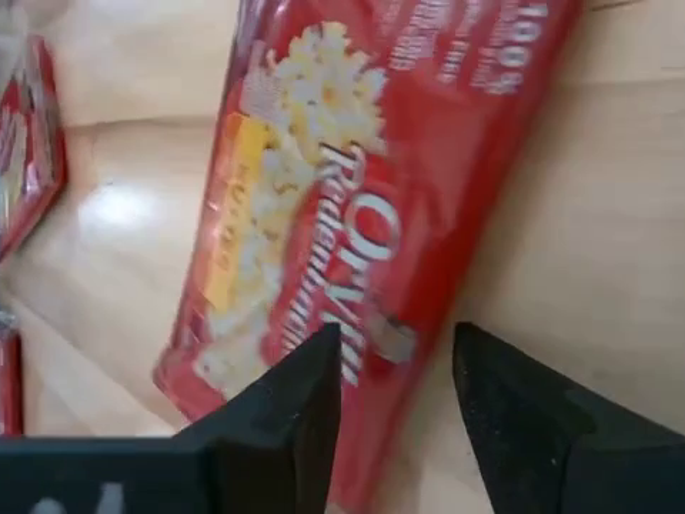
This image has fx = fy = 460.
**Question:** Now find how far the spot at (356, 321) is from the spot at (601, 363). (Unit: cm) Roughly is fine.
**Answer:** 5 cm.

**Question:** Now find how far the spot at (251, 190) is from the spot at (343, 142). (Unit: cm) Roughly is fine.
**Answer:** 4 cm.

**Question:** Now find how far the spot at (311, 293) is from the spot at (541, 133). (Unit: cm) Roughly is fine.
**Answer:** 7 cm.

**Question:** How much distance separates the camera from the spot at (601, 363)? (Unit: cm) Roughly is fine.
**Answer:** 7 cm.

**Question:** If you measured from the camera, would the spot at (343, 142) or the spot at (251, 190) be closer?
**Answer:** The spot at (343, 142).

**Question:** Is the spot at (541, 133) nearer the camera than the spot at (311, 293) is? (Y/N)
**Answer:** Y.

**Question:** What's the depth to the spot at (498, 87)? (Unit: cm) Roughly is fine.
**Answer:** 8 cm.

**Question:** What depth would a depth sensor at the camera report for the spot at (356, 321)? (Unit: cm) Roughly is fine.
**Answer:** 11 cm.

